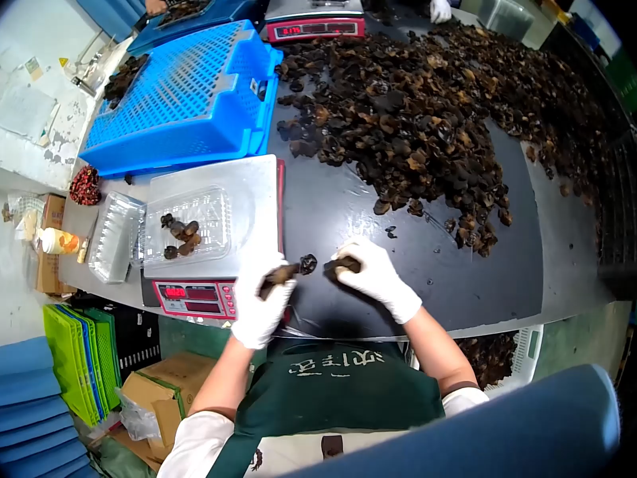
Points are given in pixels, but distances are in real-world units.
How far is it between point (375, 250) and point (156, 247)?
1.356ft

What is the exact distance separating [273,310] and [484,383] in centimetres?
97.7

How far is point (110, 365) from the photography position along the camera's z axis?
78.2 cm

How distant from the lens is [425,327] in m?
0.350

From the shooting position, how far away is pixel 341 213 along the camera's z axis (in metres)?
0.499

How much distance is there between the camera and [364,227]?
491 mm

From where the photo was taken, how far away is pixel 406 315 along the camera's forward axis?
35.6cm

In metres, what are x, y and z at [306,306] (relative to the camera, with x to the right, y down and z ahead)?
(-0.022, 0.135, 0.476)

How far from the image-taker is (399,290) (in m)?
0.373

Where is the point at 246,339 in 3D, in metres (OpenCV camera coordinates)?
(-0.096, 0.136, 0.303)

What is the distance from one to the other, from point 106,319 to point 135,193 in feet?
2.885

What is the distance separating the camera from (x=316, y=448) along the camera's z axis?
7.34 inches

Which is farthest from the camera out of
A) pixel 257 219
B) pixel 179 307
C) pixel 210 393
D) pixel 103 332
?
pixel 103 332

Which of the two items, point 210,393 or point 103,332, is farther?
point 103,332

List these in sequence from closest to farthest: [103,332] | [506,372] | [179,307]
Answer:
[179,307], [506,372], [103,332]

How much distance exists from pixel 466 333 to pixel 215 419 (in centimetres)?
52.7

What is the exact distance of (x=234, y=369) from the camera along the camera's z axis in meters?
0.297

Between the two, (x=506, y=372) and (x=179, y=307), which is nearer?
(x=179, y=307)

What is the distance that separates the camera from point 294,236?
0.504 m

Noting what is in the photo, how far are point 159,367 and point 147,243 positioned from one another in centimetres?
90.7

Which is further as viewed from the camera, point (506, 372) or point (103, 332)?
point (103, 332)

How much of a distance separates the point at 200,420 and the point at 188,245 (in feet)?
0.949

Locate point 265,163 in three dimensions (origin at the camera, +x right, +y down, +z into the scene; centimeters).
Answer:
(-9.4, -13.5, 41.8)
